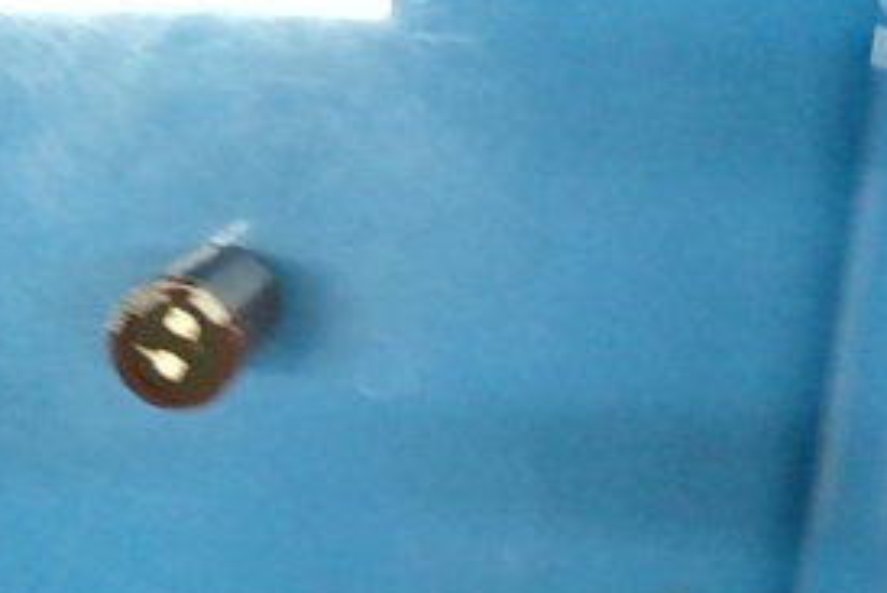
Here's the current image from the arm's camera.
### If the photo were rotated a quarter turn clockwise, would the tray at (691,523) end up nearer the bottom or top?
Bottom.

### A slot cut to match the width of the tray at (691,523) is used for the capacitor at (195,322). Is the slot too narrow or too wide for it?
Too wide.

